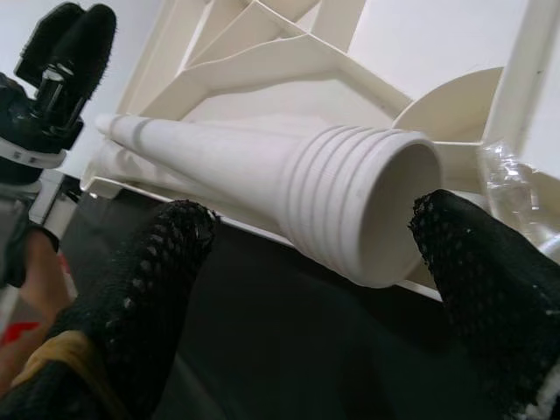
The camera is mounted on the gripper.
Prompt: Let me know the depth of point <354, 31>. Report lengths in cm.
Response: 21.1 cm

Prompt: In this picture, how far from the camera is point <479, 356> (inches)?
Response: 2.7 in

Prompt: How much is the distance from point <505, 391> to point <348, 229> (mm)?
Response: 51 mm

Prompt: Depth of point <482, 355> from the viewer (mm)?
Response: 68 mm

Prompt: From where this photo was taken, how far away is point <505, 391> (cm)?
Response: 6.2 cm

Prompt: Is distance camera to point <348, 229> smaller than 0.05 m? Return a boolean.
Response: false

